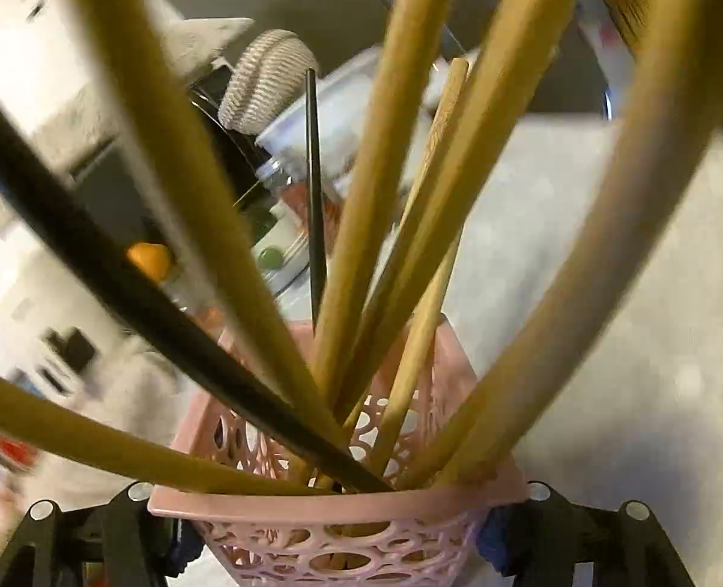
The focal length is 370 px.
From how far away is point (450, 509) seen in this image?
2.42 inches

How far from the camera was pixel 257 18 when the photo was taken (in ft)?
2.179

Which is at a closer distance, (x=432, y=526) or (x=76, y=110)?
(x=432, y=526)

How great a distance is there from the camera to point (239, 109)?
445mm

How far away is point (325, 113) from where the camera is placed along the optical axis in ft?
1.318

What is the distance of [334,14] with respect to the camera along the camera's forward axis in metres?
0.562

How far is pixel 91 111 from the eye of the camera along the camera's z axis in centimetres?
46.4

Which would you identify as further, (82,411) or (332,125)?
(82,411)

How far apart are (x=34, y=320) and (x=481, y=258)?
73.5 centimetres

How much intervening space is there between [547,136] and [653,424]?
34.7cm

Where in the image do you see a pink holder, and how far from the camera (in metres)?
[342, 569], 0.078 metres

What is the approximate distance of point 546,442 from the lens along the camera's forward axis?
14.0 centimetres

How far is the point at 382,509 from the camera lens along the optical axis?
2.44 inches

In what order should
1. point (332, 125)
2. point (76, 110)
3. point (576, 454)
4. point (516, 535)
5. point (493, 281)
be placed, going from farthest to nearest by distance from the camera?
point (76, 110), point (332, 125), point (493, 281), point (576, 454), point (516, 535)

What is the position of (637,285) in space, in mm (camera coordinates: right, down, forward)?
(151, -8, 162)

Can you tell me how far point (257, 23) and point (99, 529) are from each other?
0.951 metres

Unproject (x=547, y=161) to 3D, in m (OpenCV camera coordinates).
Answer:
(0.184, -0.133, 0.317)

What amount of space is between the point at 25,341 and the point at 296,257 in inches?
22.16
